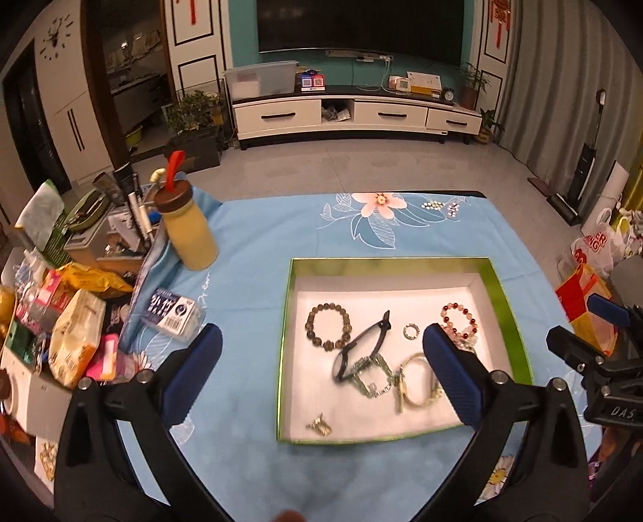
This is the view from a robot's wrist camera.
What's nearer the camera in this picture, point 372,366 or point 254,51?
point 372,366

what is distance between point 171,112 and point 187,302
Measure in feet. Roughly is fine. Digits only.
6

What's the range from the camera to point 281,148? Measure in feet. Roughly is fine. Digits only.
5

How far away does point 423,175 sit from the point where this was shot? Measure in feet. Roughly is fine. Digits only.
5

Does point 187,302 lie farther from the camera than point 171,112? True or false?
false

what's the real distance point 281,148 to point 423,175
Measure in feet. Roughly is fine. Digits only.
3

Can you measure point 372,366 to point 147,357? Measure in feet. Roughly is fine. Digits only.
1

